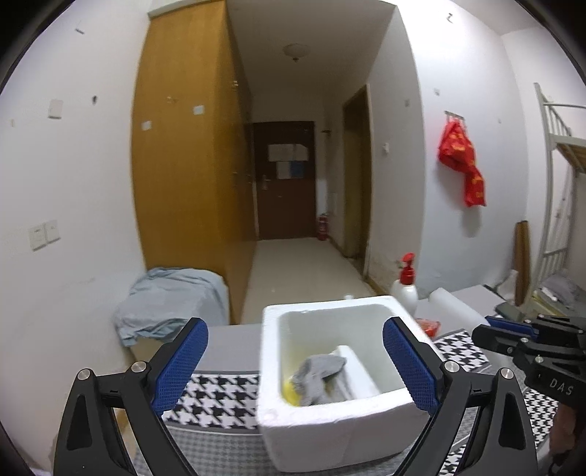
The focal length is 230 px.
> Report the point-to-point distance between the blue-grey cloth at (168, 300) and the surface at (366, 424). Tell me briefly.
~114.5 centimetres
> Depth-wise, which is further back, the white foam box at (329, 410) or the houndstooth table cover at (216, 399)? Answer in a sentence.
The houndstooth table cover is the farther one.
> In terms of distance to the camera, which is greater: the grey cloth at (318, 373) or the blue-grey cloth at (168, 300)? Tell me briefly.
The blue-grey cloth, by depth.
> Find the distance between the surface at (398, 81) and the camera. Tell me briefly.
Approximately 116.9 centimetres.
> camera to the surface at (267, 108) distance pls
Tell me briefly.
317.8 centimetres, roughly.
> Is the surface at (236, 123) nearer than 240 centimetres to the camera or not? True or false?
true
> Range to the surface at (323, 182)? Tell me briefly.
Roughly 369.0 centimetres.
